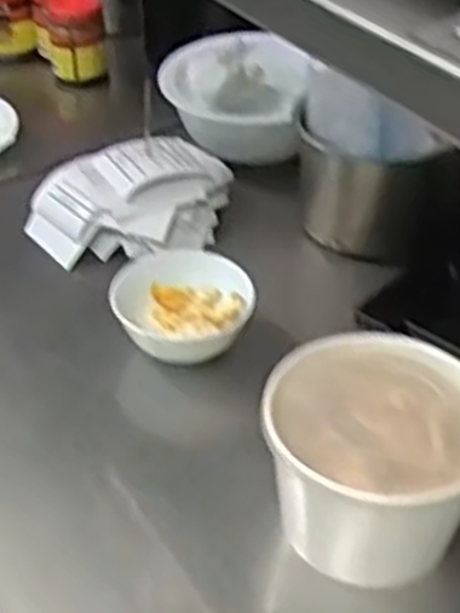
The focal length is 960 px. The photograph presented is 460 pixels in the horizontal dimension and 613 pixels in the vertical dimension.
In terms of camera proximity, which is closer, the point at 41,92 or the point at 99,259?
the point at 99,259

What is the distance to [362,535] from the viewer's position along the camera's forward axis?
610 millimetres

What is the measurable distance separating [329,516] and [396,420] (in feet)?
0.25

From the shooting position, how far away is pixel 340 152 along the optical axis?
0.86 m

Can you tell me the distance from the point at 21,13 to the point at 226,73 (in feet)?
1.21

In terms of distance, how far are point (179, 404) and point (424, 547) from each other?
8.80 inches

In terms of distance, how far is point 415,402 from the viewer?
59.8 centimetres

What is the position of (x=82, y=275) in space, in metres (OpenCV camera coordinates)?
(-0.134, -0.029, 0.869)

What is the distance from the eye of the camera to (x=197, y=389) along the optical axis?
76.5 centimetres

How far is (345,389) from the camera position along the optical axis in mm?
605

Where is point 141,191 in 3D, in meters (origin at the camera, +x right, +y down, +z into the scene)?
(-0.081, -0.103, 0.865)

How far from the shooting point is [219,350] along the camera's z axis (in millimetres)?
745

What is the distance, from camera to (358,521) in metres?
0.60

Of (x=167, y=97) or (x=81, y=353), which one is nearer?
(x=81, y=353)

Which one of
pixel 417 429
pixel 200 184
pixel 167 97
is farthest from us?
pixel 167 97

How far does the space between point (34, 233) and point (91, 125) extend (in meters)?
0.33

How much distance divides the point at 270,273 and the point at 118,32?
39.9 centimetres

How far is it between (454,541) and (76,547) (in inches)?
9.69

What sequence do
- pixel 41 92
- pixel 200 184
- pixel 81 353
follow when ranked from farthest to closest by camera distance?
pixel 41 92 > pixel 200 184 > pixel 81 353

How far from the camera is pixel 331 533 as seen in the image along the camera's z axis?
61.9 cm

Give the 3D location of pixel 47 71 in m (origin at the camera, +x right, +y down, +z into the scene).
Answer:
(-0.226, -0.290, 1.180)

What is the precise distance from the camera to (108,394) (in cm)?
76.7

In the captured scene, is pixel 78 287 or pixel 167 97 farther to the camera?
pixel 167 97
